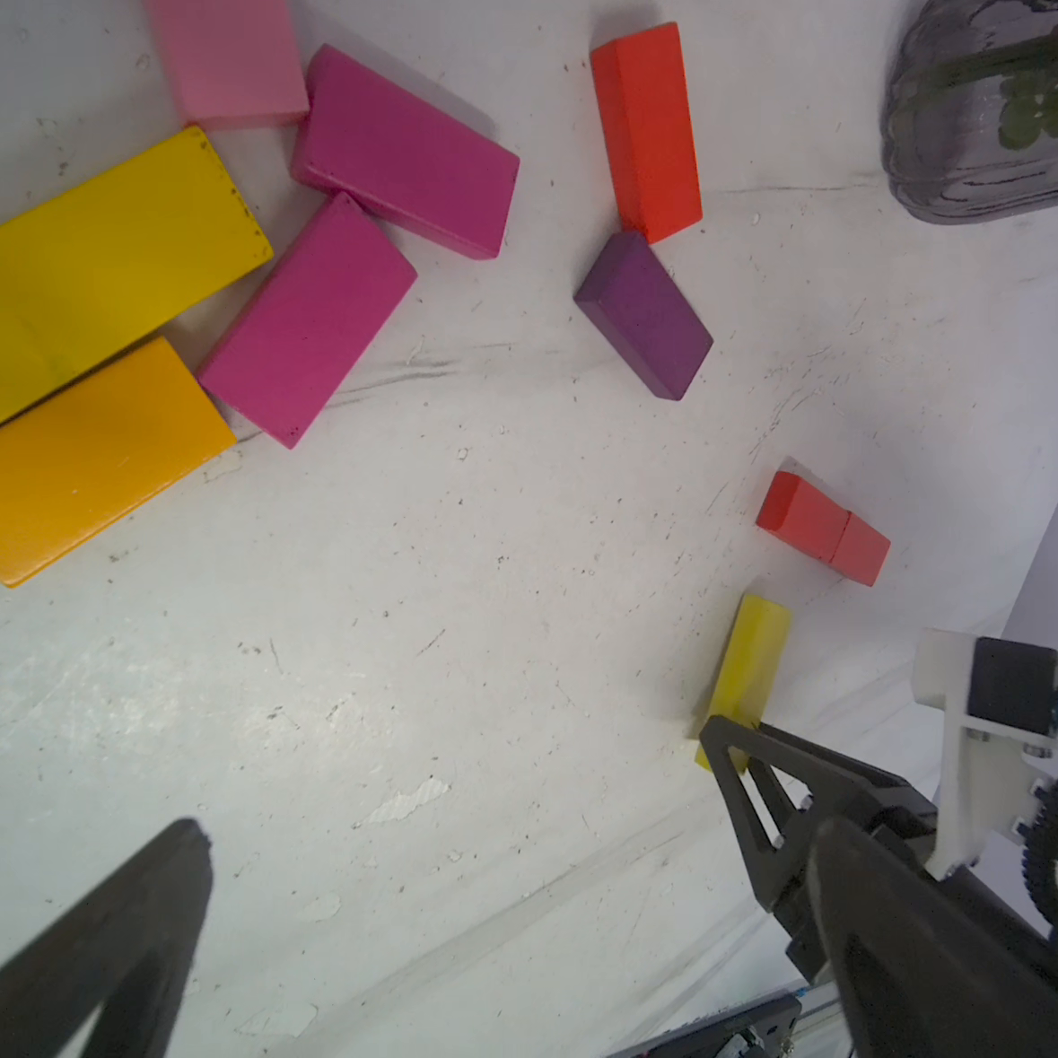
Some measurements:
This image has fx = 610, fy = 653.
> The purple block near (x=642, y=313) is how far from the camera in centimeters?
22.1 cm
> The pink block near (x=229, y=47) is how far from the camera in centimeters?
13.6 cm
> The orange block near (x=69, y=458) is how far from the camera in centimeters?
13.9 cm
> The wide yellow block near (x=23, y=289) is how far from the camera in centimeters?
12.8 cm
